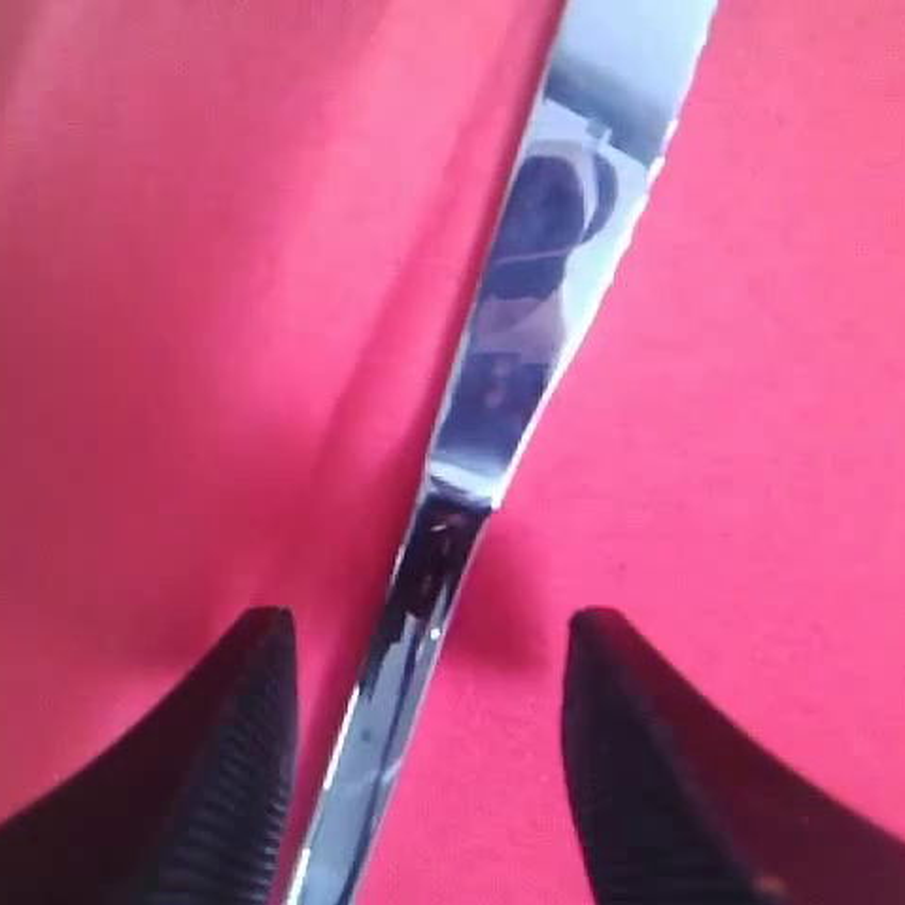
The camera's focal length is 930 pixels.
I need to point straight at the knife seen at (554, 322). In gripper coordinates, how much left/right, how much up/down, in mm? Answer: Right by 15 mm and up by 43 mm.
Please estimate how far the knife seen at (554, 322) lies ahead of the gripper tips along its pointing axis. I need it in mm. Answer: 17 mm.
